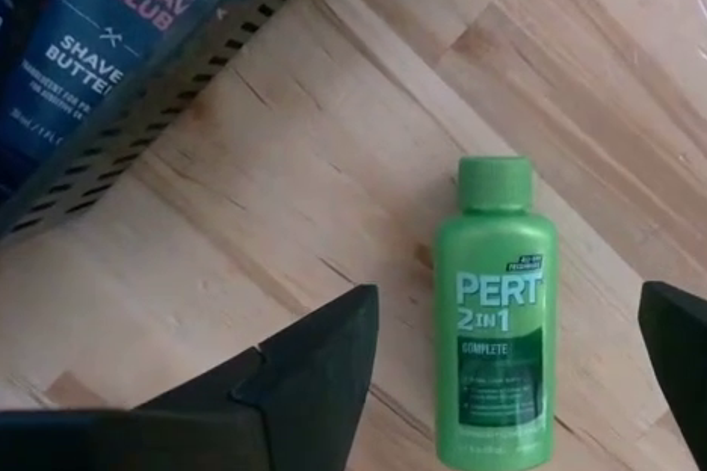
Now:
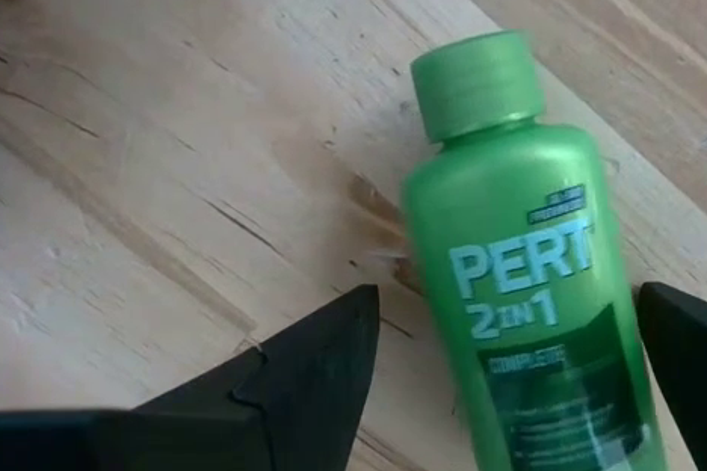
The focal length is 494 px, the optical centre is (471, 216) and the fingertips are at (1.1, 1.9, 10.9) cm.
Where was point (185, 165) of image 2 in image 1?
[303, 231]
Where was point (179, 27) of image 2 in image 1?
[310, 142]
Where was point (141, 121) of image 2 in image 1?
[276, 200]
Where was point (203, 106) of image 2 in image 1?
[319, 192]
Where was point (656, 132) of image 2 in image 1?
[614, 226]
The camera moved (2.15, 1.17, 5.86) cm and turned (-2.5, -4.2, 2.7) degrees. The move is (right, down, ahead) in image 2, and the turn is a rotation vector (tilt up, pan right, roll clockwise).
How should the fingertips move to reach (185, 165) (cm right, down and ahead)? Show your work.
In image 1: (303, 231)
Lens distortion: small
Without the rotation = (303, 231) rotated by (2.5, 4.2, -2.7) degrees = (343, 216)
Shift in x = 343 - 185 = 158 px
Pixels from centre = 343 - 471 = -128 px
Depth = (focal length * move right - pixels from centre * move ahead) / shift = (494 * 2.15 - (-128) * 5.86) / 158 = (1062.1 - (-750.08)) / 158 = 1812.18 / 158 = 11.5 cm
Right of the camera = (x - centre x) * depth / focal length = (185 - 471) * 11.5 / 494 = -6.7 cm
Down from the camera = (y - centre y) * depth / focal length = (165 - 216) * 11.5 / 494 = -1.2 cm
From the fingertips = (right, down, depth) - fingertips = (-6.7, -1.2, 11.5) - (1.1, 1.9, 10.9) = (-7.8, -3.1, 0.6) cm
Would closing now pinch that exact spot? no
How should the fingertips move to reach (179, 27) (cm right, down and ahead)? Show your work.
In image 1: (310, 142)
Lens distortion: small
Without the rotation = (310, 142) rotated by (2.5, 4.2, -2.7) degrees = (344, 128)
Shift in x = 344 - 179 = 165 px
Pixels from centre = 344 - 471 = -127 px
Depth = (focal length * move right - pixels from centre * move ahead) / shift = (494 * 2.15 - (-127) * 5.86) / 165 = (1062.1 - (-744.22)) / 165 = 1806.32 / 165 = 10.9 cm
Right of the camera = (x - centre x) * depth / focal length = (179 - 471) * 10.9 / 494 = -6.4 cm
Down from the camera = (y - centre y) * depth / focal length = (27 - 216) * 10.9 / 494 = -4.2 cm
From the fingertips = (right, down, depth) - fingertips = (-6.4, -4.2, 10.9) - (1.1, 1.9, 10.9) = (-7.5, -6.1, 0.0) cm
Would closing now pinch that exact spot? no
